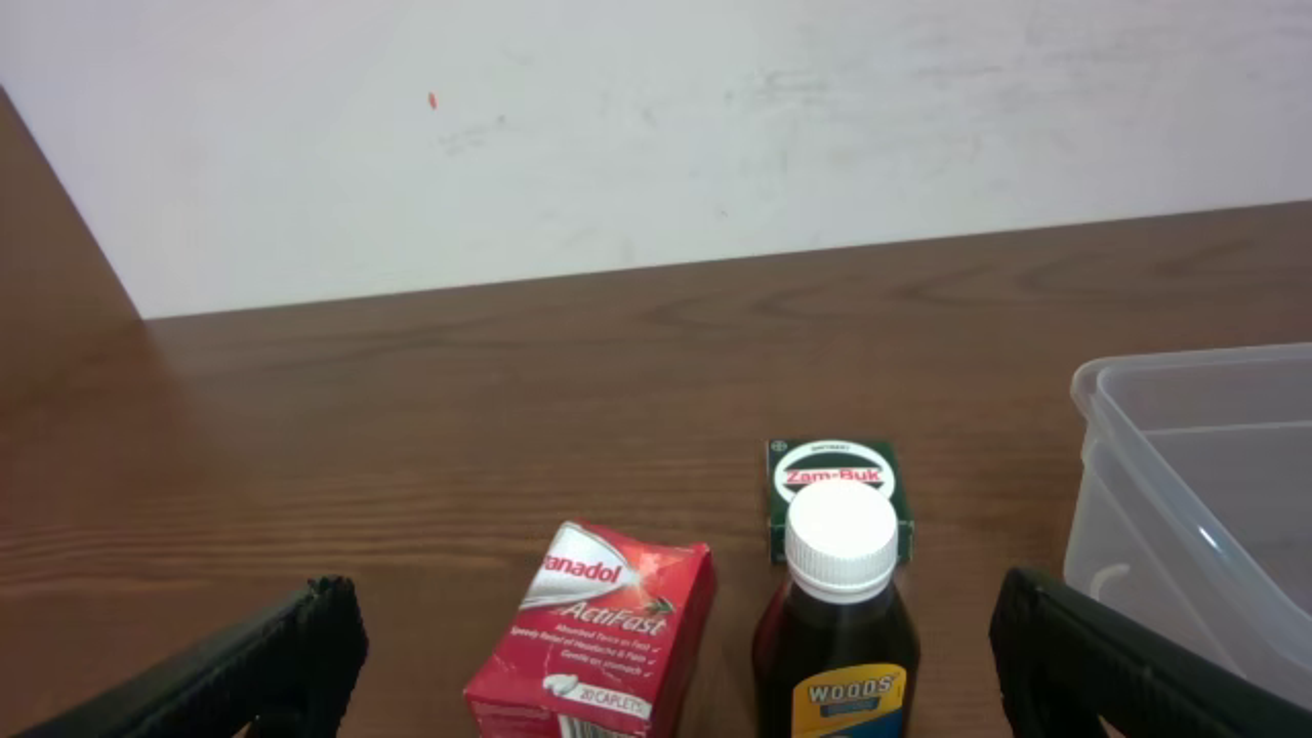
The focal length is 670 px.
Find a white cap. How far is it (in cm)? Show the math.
Position in the image: (841, 538)
Opposite edges: (841, 480), (841, 601)
Size in the image = 601 - 480 = 121 px
True size ~ 3.3 cm
Depth = focal length * true size / size in the image = 670 * 3.3 / 121 = 18.3 cm
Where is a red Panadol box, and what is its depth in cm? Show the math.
Position in the image: (597, 636)
Opposite edges: (509, 625), (694, 658)
Size in the image = sqrt((694 - 509)**2 + (658 - 625)**2) = 188 px
True size ~ 7.3 cm
Depth = focal length * true size / size in the image = 670 * 7.3 / 188 = 26.0 cm
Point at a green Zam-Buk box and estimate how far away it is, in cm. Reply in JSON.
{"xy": [833, 458], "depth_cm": 32.8}
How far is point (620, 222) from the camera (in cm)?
59.4
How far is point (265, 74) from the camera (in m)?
0.535
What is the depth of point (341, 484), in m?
0.402
